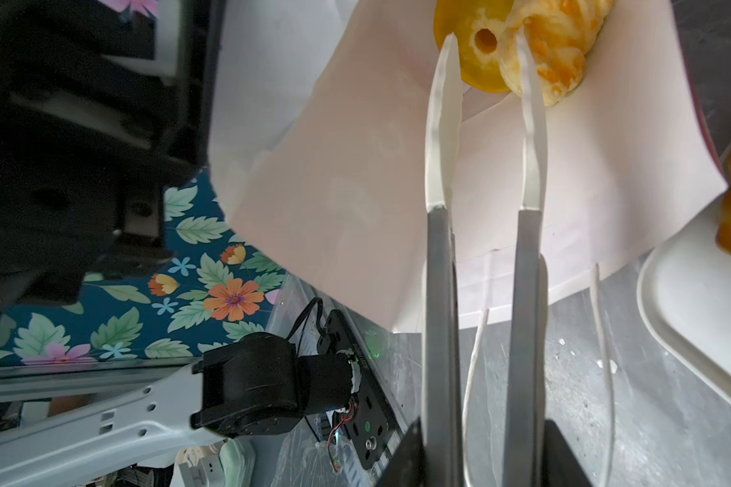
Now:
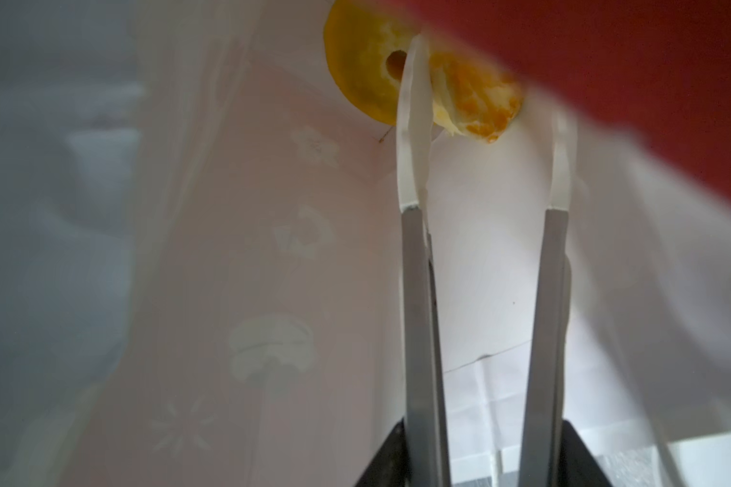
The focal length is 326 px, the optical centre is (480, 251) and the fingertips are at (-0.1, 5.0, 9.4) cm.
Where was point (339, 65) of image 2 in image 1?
[441, 27]
